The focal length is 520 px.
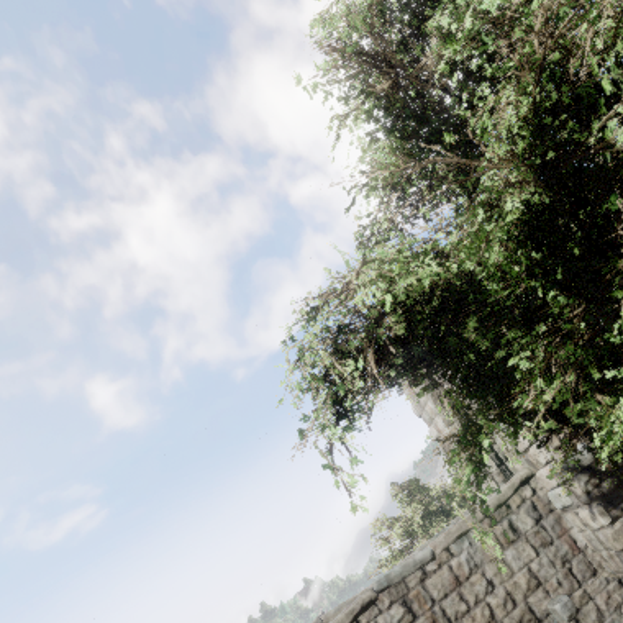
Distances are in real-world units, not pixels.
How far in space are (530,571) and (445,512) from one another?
373 inches

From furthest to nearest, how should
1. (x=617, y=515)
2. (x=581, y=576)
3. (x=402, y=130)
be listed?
(x=581, y=576) → (x=617, y=515) → (x=402, y=130)

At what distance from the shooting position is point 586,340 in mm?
3986

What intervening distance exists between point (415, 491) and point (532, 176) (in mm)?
18747

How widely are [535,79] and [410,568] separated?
27.9 ft

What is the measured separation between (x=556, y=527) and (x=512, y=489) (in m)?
1.03

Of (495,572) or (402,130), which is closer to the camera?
(402,130)

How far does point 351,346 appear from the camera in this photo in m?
4.80

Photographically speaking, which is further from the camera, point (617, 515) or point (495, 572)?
point (495, 572)

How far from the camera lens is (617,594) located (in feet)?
27.2

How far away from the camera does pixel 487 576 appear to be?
903 centimetres

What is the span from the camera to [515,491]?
31.5ft

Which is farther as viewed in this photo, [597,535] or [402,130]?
[597,535]

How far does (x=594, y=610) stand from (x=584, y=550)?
41.3 inches

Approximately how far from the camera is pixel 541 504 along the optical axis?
947 cm

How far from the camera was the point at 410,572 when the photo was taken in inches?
361

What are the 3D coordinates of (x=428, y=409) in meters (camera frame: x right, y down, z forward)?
(3.31, 2.69, 14.03)

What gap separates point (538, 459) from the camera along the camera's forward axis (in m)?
9.04

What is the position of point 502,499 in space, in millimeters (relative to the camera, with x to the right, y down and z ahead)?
(3709, 3606, 9561)

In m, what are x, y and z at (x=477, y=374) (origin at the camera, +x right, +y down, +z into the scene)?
(2.09, 0.79, 6.23)

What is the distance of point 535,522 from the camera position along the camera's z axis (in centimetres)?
934

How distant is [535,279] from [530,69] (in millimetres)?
1740

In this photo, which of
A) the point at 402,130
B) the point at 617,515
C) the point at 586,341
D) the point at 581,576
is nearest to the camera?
the point at 586,341
